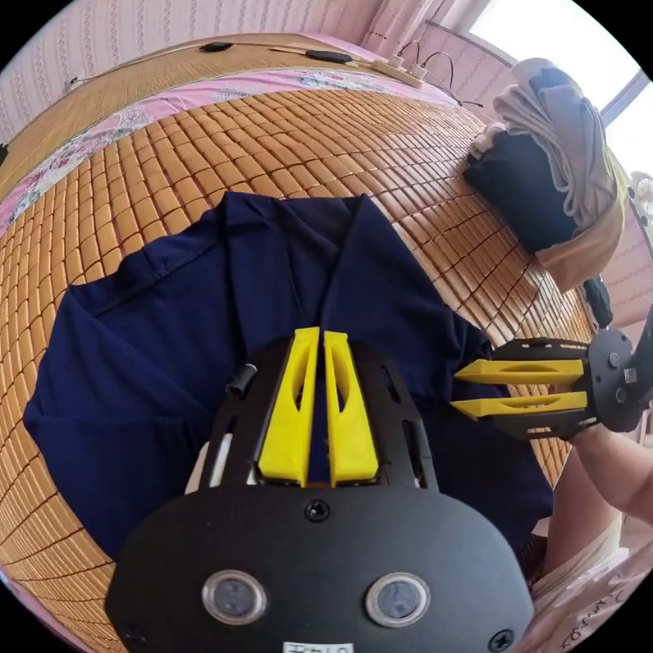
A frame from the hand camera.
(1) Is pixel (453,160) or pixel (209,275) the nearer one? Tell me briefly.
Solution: pixel (209,275)
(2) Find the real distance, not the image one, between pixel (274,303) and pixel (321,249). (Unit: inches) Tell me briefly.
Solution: Estimated: 2.6 inches.
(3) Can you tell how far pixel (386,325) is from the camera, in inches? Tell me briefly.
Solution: Around 7.9 inches.
